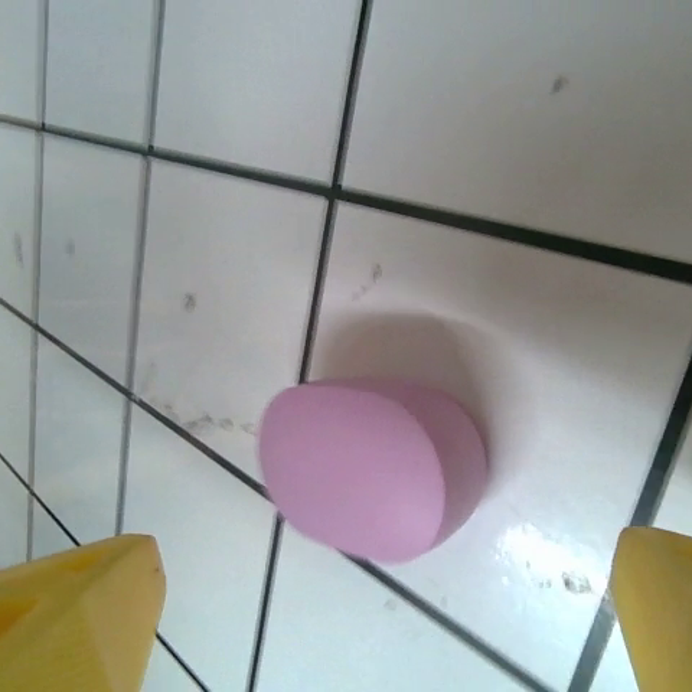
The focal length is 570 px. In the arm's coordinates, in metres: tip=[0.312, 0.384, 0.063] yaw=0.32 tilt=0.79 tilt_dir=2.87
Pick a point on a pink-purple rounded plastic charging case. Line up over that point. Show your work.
Pink-purple rounded plastic charging case: at (372, 464)
Spot straight below the gripper: (524, 489)
Offset right in the image: about -0.025 m
Offset up in the image: about 0.007 m
Image right, in the arm's axes = (cos(yaw), sin(yaw)) = (cos(0.32), sin(0.32)) = (0.949, 0.315)
Image up, in the arm's axes = (-sin(yaw), cos(yaw)) = (-0.315, 0.949)
Move = offset right * image right + offset up * image up = -0.025 * (0.949, 0.315) + 0.007 * (-0.315, 0.949) = (-0.026, -0.001) m
New position = tip + move = (0.312, 0.384) + (-0.026, -0.001) = (0.286, 0.383) m
Length of the move = sqrt((-0.026)^2 + (-0.001)^2) = 0.026 m
Lined up to begin with (within 0.02 m)? 0.026 >= 0.02, so no
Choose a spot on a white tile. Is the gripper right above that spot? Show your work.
White tile: at (549, 116)
Spot straight below the gripper: (524, 489)
Offset right in the image: about 0.007 m
Offset up in the image: about 0.082 m
Image right, in the arm's axes = (cos(yaw), sin(yaw)) = (cos(0.32), sin(0.32)) = (0.949, 0.315)
Image up, in the arm's axes = (-sin(yaw), cos(yaw)) = (-0.315, 0.949)
Move = offset right * image right + offset up * image up = 0.007 * (0.949, 0.315) + 0.082 * (-0.315, 0.949) = (-0.019, 0.080) m
New position = tip + move = (0.312, 0.384) + (-0.019, 0.080) = (0.293, 0.464) m
Length of the move = sqrt((-0.019)^2 + 0.080^2) = 0.082 m
Lined up (within 0.02 m)? 0.082 >= 0.02, so no
